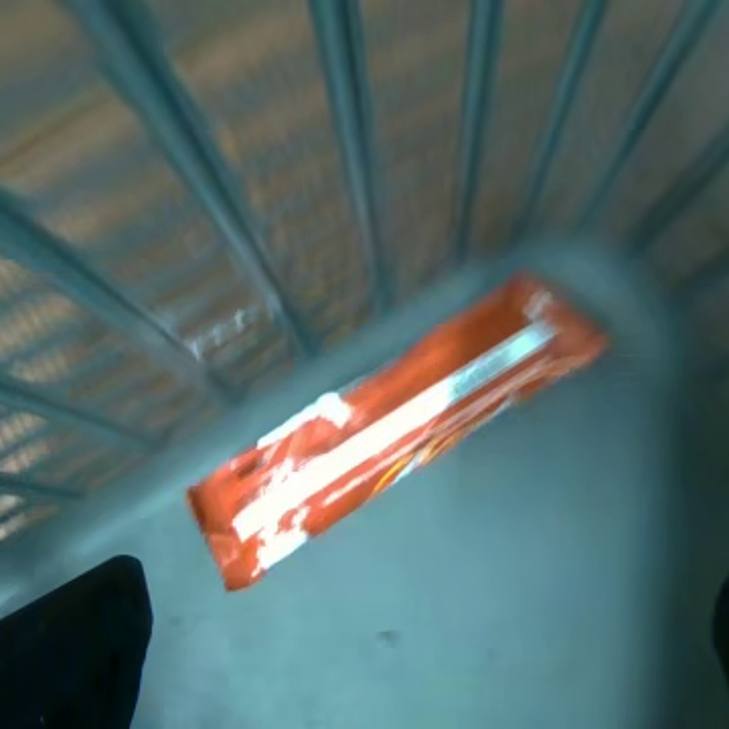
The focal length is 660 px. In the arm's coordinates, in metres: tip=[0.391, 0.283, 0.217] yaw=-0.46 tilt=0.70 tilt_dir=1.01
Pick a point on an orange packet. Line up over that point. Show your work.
Orange packet: pixel (371, 432)
Going straight down, the gripper lands at: (385, 552)
Error right in the picture ≈ -0.007 m
Error up in the picture ≈ 0.047 m
Picture right, in the arm's axes = (cos(yaw), sin(yaw)) = (cos(-0.46), sin(-0.46)) = (0.896, -0.444)
Picture up, in the arm's axes = (-sin(yaw), cos(yaw)) = (0.444, 0.896)
Move = error right * picture right + error up * picture up = -0.007 * (0.896, -0.444) + 0.047 * (0.444, 0.896) = (0.015, 0.045) m
Target = tip + move = (0.391, 0.283) + (0.015, 0.045) = (0.406, 0.328) m
Length of the move = sqrt(0.015^2 + 0.045^2) = 0.047 m
Lined up before moving (within 0.02 m)? 0.047 >= 0.02, so no
